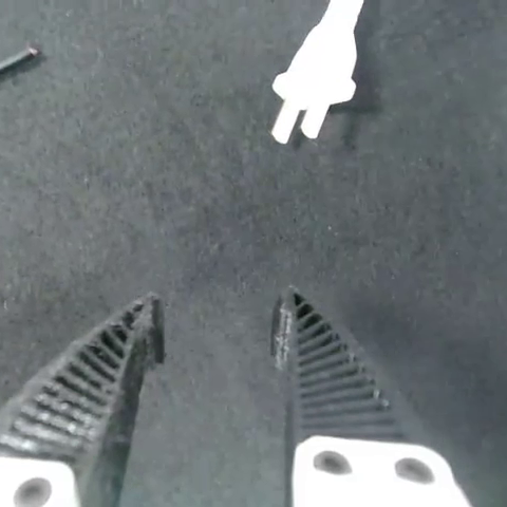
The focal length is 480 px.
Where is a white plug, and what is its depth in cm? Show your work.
Position in the image: (316, 81)
Edges: (296, 54), (353, 94)
Apparent span = sqrt((353 - 296)**2 + (94 - 54)**2) = 70 px
Physical span ~ 2.1 cm
Depth = focal length * physical span / apparent span = 480 * 2.1 / 70 = 14.4 cm
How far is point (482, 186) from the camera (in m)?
0.141
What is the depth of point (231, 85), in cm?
15.3
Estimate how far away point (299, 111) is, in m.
0.145
